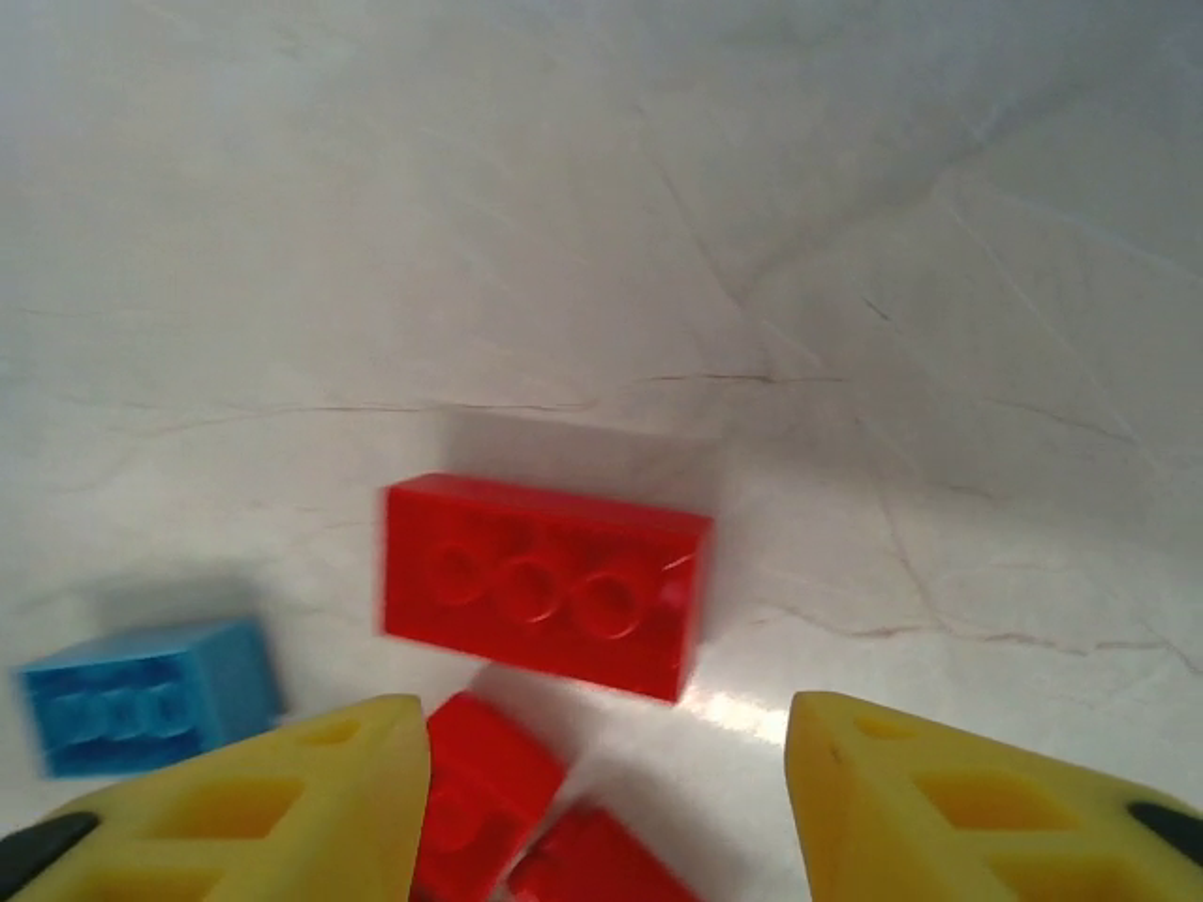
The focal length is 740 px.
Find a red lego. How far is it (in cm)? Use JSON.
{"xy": [557, 583], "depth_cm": 14.0}
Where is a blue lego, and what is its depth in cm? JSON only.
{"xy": [132, 703], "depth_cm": 18.1}
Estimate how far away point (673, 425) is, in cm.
14.9
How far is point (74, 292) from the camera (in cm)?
19.7
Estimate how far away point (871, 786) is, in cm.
6.6
